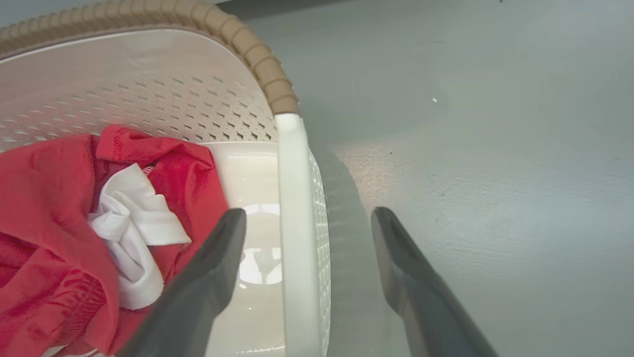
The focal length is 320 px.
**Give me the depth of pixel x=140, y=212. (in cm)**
20.6 centimeters or so.

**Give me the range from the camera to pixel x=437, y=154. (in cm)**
Around 22.0 centimeters.

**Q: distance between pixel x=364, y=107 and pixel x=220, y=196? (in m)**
roughly 0.122 meters

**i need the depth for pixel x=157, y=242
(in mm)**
208 millimeters from the camera.

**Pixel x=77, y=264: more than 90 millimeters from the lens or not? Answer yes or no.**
yes

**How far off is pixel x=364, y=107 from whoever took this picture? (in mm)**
Looks like 224 millimeters.

